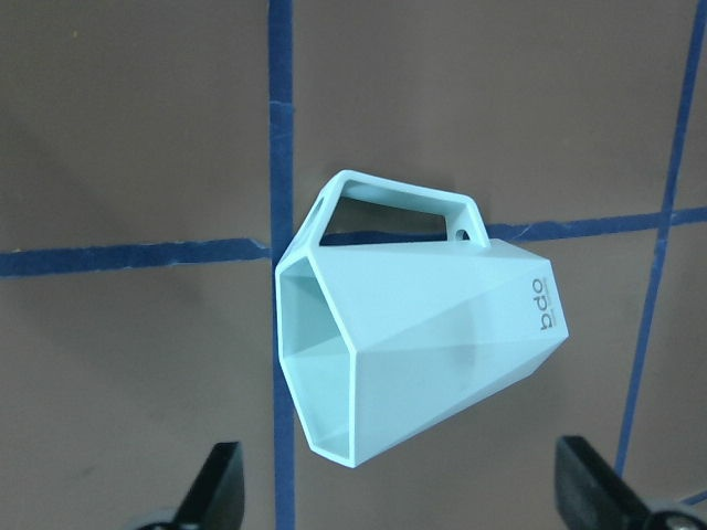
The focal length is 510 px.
Which way should you move, and how far in each direction, so you point directly at the handle? Right by 3.4 cm / up by 7.5 cm.
What is the depth gap between the gripper fingertips and the handle, along the approach direction only? About 8.5 cm.
